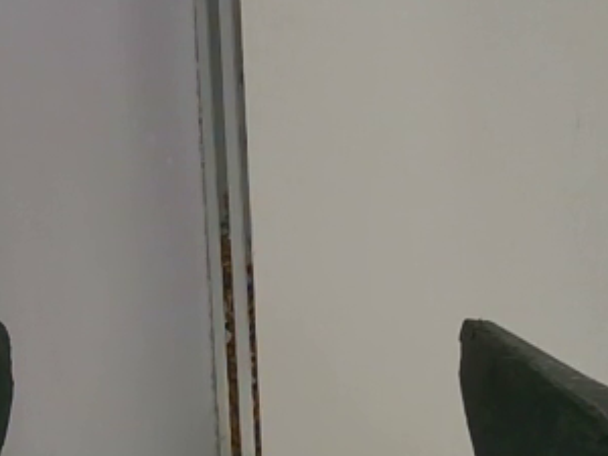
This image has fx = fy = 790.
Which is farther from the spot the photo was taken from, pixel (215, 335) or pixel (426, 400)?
That's pixel (215, 335).
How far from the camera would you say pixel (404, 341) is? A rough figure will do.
About 17 inches from the camera.
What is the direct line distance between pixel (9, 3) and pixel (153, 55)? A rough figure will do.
About 4 inches, straight-line.
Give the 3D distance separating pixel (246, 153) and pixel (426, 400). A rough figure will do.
They're about 7 inches apart.
